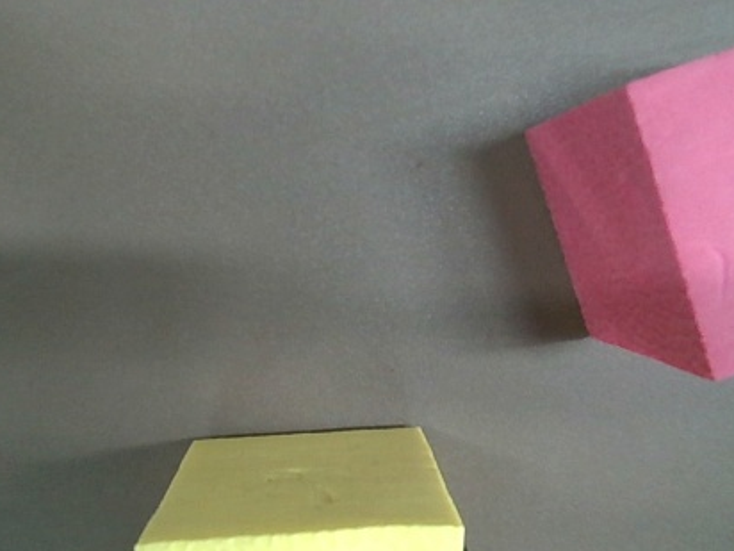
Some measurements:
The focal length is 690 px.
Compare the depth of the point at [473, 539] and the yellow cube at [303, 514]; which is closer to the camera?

The yellow cube at [303, 514], it seems.

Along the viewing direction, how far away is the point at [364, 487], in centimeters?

Depth: 14.2 cm.

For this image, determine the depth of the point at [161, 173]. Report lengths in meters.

I'd say 0.178 m.

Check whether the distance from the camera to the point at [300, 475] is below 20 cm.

Yep.

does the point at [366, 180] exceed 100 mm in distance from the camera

Yep.

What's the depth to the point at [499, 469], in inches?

I'd estimate 7.5 in.

